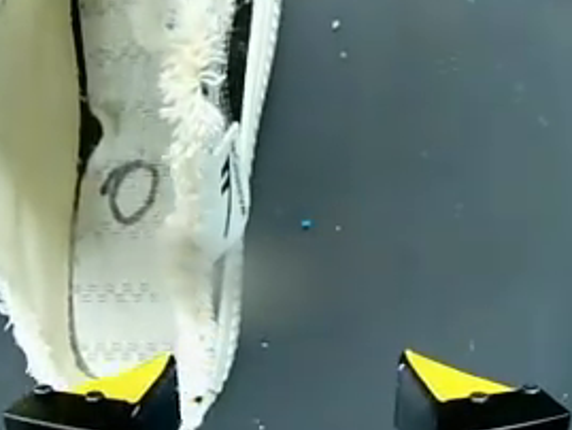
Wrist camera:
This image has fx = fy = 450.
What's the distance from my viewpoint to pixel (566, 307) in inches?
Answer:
7.7 in
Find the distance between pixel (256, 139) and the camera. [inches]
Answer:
7.2 in
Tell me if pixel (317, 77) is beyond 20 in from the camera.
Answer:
No
